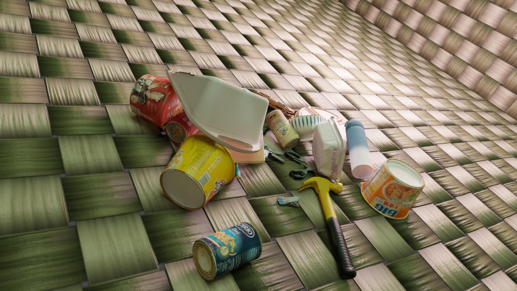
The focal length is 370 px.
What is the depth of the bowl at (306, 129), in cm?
114.7
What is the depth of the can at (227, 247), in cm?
68.7
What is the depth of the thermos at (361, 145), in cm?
116.5
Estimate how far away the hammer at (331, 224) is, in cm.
88.9
